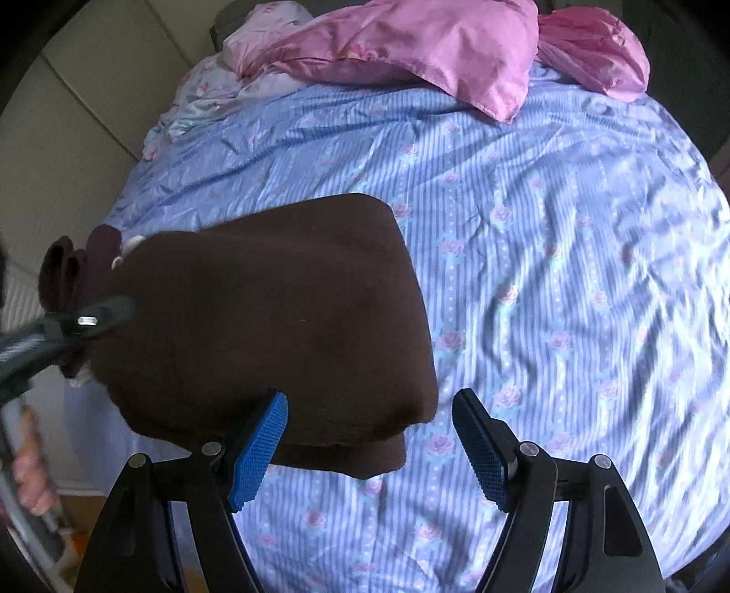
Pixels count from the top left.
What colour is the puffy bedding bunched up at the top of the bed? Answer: It is mostly pink.
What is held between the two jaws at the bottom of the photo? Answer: Nothing, the jaws are open
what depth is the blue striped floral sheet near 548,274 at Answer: 217 mm.
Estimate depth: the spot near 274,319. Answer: 137 mm.
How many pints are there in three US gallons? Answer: There are 24 pints in three US gallons.
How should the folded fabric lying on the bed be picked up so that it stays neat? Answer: Pinch its folded layers together, lift gently
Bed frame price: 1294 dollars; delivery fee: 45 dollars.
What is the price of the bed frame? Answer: The bed frame costs 1294 dollars.
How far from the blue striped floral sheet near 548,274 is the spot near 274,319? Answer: 229 mm.
